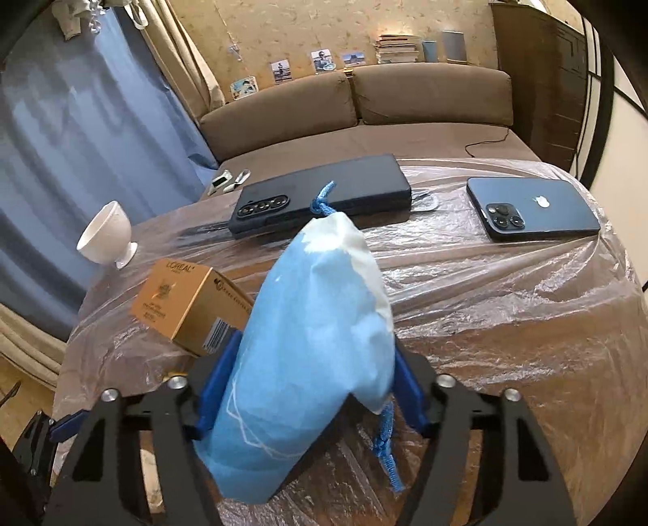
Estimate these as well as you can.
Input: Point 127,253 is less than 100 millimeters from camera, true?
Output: no
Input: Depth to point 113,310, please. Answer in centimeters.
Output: ~22.3 centimeters
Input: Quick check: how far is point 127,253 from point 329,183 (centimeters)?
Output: ~29.1 centimeters
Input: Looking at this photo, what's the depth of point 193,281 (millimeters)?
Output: ~124 millimeters
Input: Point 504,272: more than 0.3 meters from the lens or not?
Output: no
